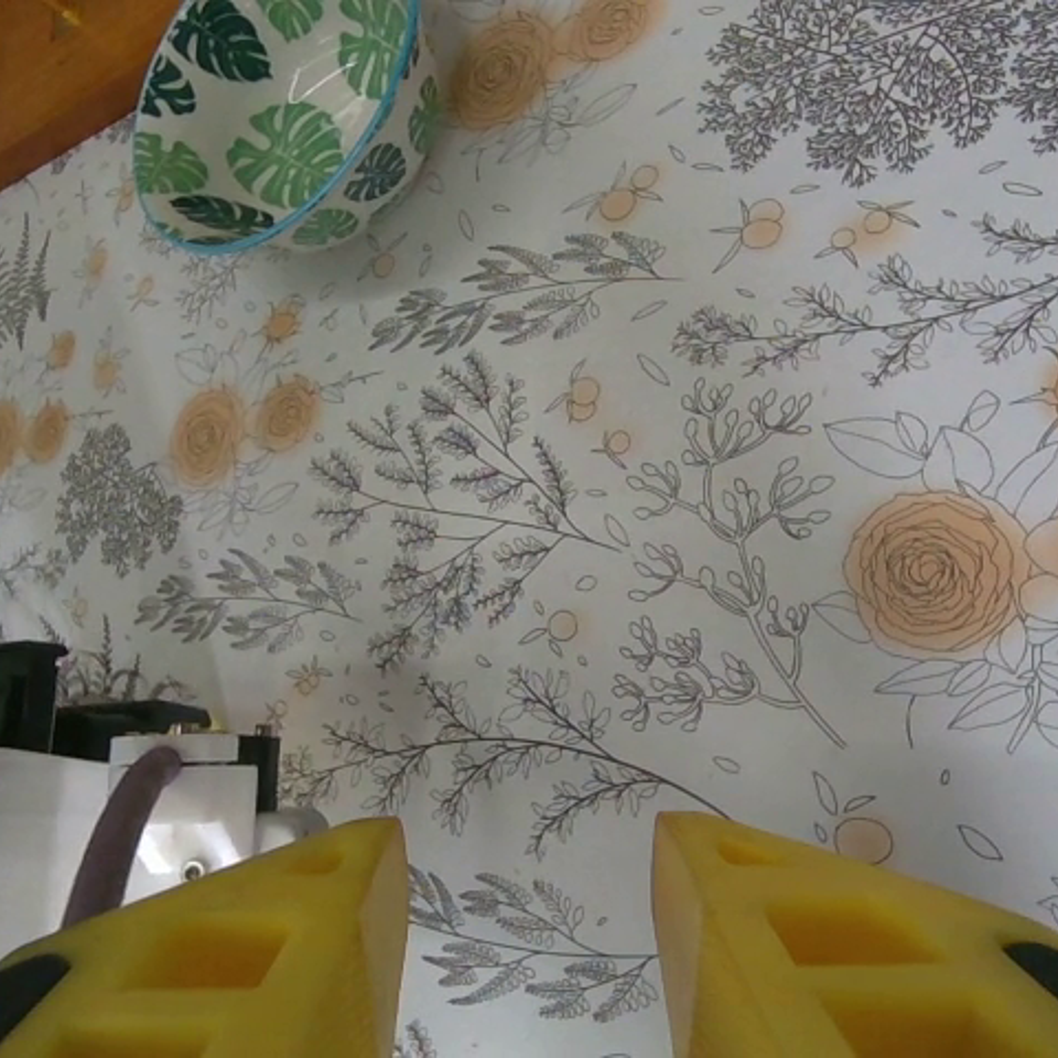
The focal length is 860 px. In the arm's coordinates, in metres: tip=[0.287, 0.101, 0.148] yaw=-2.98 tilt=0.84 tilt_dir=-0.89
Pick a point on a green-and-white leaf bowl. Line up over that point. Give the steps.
Green-and-white leaf bowl: pixel (283, 122)
Going straight down, the gripper lands at: (797, 799)
Error right in the image ≈ -0.161 m
Error up in the image ≈ 0.246 m
Image right, in the arm's axes = (cos(yaw), sin(yaw)) = (cos(-2.98), sin(-2.98)) = (-0.987, -0.161)
Image up, in the arm's axes = (-sin(yaw), cos(yaw)) = (0.161, -0.987)
Move = error right × image right + error up × image up = -0.161 × (-0.987, -0.161) + 0.246 × (0.161, -0.987) = (0.199, -0.217) m
Target = tip + move = (0.287, 0.101) + (0.199, -0.217) = (0.486, -0.116) m
Distance to move = √(0.199² + (-0.217)²) = 0.294 m
Lined up to begin with (within 0.02 m)? 0.294 ≥ 0.02, so no
